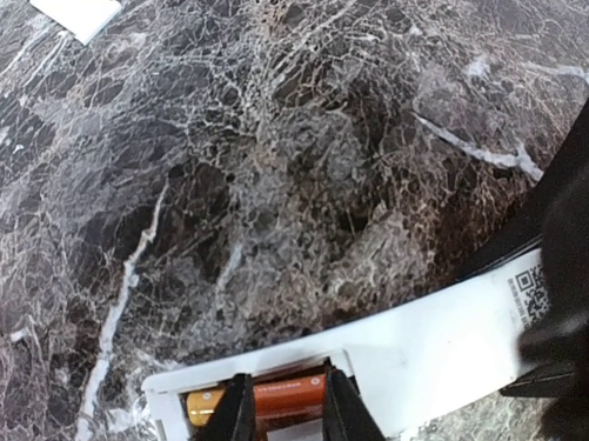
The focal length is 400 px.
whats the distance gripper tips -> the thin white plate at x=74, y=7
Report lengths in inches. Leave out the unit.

7.6

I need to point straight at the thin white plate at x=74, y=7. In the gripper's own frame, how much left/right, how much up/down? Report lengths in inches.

left: 4.2, up: 3.6

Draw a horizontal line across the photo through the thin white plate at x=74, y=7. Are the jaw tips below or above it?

below

